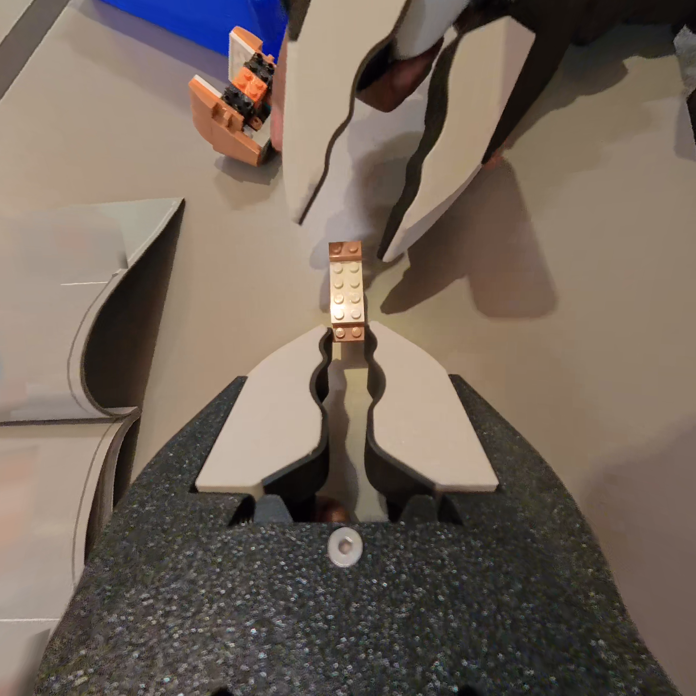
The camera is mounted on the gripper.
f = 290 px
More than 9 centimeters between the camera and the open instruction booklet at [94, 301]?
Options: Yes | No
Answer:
Yes
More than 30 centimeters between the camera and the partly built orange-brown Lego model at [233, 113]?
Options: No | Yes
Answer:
No
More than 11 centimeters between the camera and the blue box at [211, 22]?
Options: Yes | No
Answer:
Yes
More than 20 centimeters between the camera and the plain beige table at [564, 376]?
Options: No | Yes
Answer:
No
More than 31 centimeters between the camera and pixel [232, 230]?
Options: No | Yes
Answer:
No
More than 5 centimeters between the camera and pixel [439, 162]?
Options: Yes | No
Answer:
Yes
